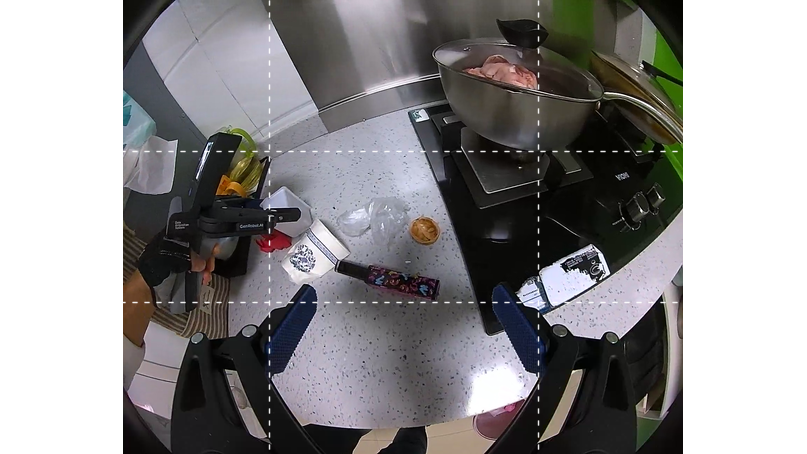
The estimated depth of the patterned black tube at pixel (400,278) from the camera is 22.7 cm.
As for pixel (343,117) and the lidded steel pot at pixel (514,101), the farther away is pixel (343,117).
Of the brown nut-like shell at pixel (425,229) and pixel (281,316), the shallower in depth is pixel (281,316).
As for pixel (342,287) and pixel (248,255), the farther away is pixel (248,255).
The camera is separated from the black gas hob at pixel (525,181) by 26.0 cm.
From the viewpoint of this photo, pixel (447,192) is 28.7 cm away.
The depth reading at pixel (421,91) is 38.9 cm.
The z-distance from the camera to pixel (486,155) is 29.5 cm.
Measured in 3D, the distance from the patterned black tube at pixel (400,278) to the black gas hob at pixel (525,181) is 21.1 cm.
